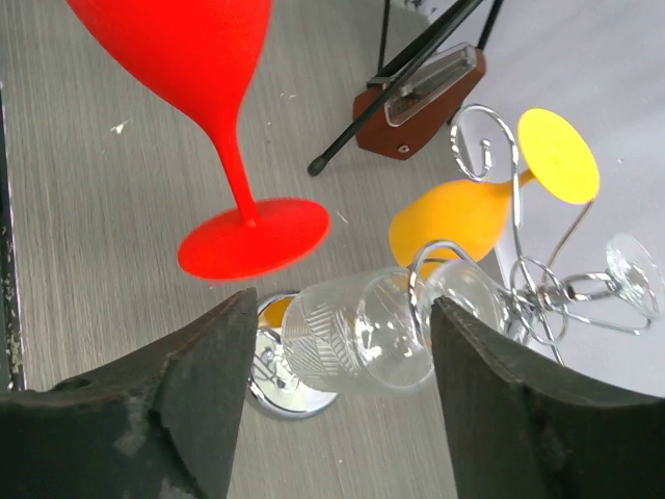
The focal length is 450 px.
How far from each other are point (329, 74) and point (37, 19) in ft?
1.235

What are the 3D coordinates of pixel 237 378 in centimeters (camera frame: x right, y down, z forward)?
(-2.6, 3.6, 12.6)

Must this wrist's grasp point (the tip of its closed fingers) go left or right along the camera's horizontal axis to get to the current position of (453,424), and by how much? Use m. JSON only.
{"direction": "right", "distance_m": 0.029}

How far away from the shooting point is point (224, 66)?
165mm

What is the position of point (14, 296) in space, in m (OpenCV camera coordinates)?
(-0.277, 0.041, 0.398)

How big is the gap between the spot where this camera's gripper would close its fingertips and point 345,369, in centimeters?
8.9

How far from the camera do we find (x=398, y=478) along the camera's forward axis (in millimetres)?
559

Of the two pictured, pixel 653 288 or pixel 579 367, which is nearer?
pixel 653 288

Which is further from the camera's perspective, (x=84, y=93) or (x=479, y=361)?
(x=84, y=93)

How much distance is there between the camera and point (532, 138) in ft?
0.992

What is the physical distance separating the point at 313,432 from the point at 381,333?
1.127 feet

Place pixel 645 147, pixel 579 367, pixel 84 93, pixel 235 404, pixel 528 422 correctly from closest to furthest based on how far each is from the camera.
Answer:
pixel 528 422 < pixel 235 404 < pixel 84 93 < pixel 645 147 < pixel 579 367

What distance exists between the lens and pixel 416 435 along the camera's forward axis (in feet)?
1.946

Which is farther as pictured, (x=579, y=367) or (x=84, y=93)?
(x=579, y=367)

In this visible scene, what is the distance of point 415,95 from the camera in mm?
623

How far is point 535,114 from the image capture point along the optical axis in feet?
1.023

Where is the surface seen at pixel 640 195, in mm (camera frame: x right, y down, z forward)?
(453, -79, 638)

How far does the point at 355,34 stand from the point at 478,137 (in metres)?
0.298

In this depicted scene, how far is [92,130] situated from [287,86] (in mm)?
271

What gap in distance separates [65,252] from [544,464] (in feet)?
1.517

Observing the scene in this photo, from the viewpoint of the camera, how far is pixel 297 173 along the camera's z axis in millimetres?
608

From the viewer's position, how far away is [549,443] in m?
0.060

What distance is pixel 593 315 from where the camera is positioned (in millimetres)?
698

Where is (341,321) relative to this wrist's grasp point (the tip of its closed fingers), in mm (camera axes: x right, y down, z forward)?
(2, 19, 75)

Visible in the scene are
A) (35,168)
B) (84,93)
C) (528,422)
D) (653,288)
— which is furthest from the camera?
(84,93)

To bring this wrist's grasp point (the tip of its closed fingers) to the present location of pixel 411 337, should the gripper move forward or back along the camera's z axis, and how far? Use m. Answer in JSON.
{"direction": "forward", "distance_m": 0.070}

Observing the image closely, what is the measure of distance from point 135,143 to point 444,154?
0.522m
